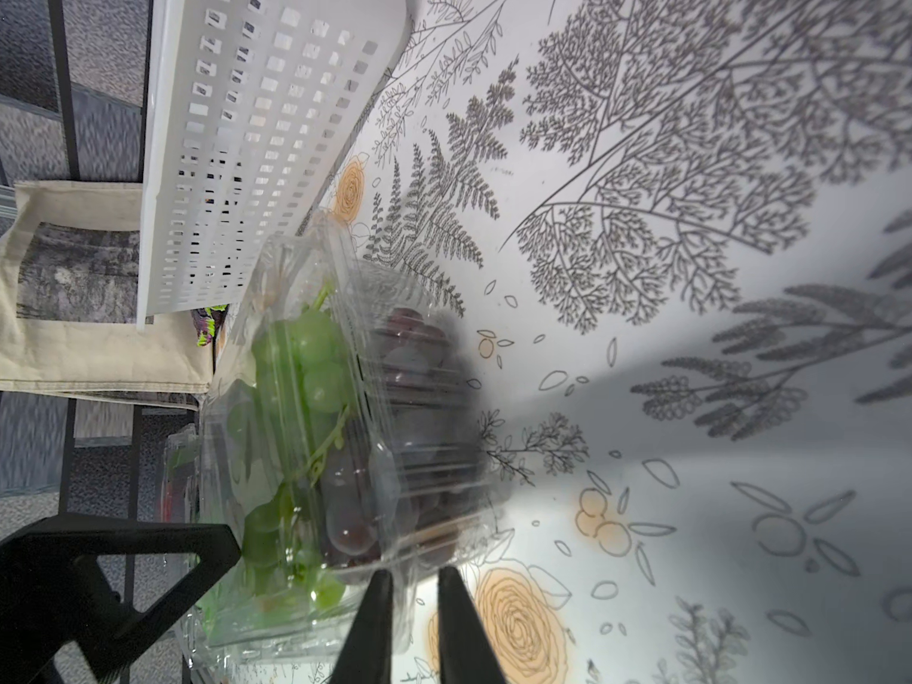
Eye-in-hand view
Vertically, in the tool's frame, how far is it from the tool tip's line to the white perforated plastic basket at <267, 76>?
11.6 centimetres up
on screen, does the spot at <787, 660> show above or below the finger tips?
below
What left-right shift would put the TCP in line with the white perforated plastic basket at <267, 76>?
6.9 centimetres to the left
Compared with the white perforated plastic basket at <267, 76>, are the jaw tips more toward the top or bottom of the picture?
bottom
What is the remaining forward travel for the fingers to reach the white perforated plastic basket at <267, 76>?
16.4 centimetres
